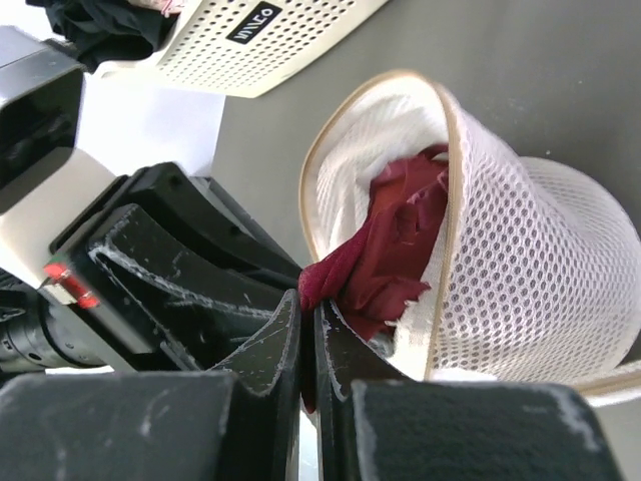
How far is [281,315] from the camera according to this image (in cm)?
11.4

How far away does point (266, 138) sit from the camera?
509 millimetres

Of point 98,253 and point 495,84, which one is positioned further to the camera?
point 495,84

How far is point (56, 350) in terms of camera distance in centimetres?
17.5

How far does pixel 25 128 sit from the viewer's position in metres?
0.12

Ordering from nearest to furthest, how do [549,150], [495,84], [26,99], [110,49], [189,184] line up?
1. [26,99]
2. [189,184]
3. [549,150]
4. [495,84]
5. [110,49]

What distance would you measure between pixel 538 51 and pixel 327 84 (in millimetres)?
213

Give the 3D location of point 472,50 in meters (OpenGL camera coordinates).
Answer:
(0.115, 0.147, -0.295)

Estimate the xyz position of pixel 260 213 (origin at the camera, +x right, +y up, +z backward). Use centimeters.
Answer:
(-8.1, 4.1, -53.4)

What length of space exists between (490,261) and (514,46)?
0.20m

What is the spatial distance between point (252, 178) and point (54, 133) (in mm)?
409

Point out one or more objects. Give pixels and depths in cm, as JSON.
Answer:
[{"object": "bra", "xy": [401, 241], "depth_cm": 14.5}]

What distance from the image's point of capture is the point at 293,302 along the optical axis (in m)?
0.13

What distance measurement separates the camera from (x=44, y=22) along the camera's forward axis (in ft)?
1.50

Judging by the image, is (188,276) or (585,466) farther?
(188,276)

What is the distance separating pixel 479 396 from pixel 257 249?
5.75 inches

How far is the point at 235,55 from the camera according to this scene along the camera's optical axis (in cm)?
37.9

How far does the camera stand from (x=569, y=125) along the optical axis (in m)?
0.25
